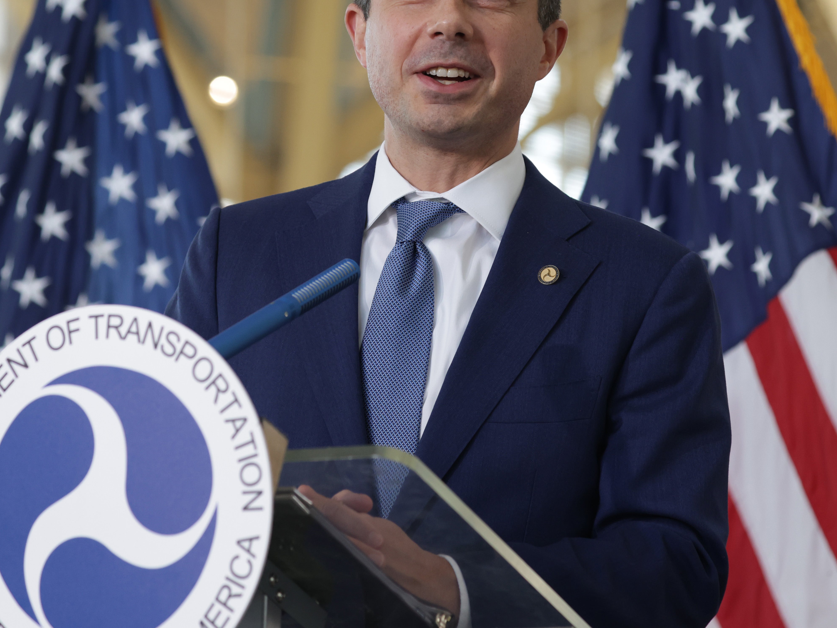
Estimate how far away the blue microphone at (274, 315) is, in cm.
316.4
